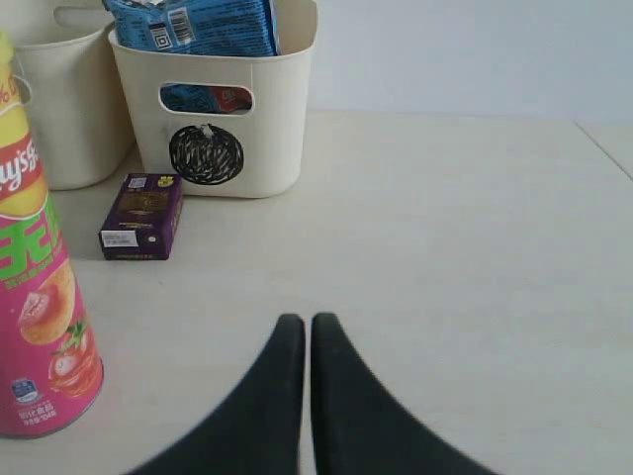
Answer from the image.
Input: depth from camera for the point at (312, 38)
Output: 0.461 m
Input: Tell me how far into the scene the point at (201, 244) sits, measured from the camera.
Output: 0.416 m
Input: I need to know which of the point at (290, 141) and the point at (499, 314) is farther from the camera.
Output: the point at (290, 141)
